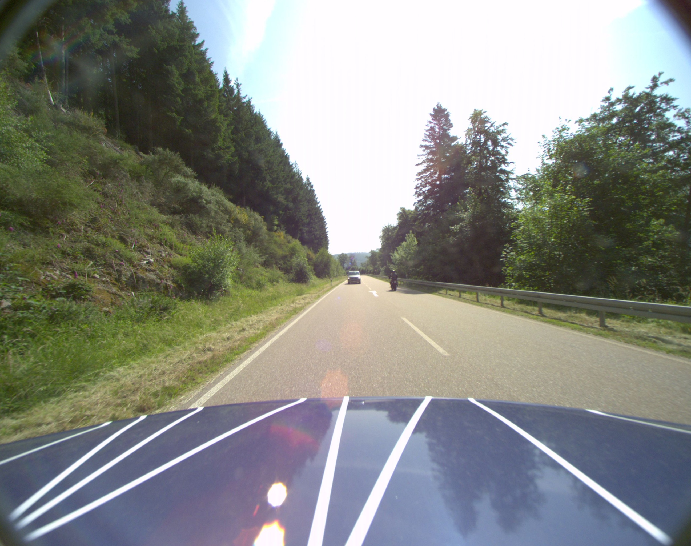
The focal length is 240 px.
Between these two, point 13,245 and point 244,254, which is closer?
point 13,245

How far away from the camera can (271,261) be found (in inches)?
1051

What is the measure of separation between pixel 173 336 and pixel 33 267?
3.86m

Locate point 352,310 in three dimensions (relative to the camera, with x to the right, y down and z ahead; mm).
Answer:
(236, 1553, 10841)

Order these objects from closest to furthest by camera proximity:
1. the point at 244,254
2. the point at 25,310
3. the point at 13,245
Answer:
the point at 25,310 → the point at 13,245 → the point at 244,254

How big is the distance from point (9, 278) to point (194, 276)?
5.42 metres

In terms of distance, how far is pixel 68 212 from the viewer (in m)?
8.24

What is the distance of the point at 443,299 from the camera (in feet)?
46.2

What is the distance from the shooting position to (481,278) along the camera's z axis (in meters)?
21.8

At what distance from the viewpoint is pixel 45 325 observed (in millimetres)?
4873

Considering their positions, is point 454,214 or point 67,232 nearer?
point 67,232

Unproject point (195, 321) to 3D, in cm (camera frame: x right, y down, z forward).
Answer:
(-447, 134, 717)

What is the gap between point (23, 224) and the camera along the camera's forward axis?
24.5 ft

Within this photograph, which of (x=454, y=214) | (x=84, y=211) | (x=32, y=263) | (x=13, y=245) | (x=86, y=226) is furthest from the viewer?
(x=454, y=214)

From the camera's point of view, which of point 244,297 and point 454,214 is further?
point 454,214

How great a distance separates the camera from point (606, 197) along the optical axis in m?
12.9

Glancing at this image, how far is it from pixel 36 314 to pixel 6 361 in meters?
2.01

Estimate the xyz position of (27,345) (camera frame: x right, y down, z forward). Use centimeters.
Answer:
(-560, 122, 426)

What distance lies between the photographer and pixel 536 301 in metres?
8.10

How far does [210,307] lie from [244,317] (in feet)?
7.63

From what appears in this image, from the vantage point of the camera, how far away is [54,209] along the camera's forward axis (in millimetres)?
8077

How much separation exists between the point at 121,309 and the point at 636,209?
23.7m

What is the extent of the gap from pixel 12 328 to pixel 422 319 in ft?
32.0
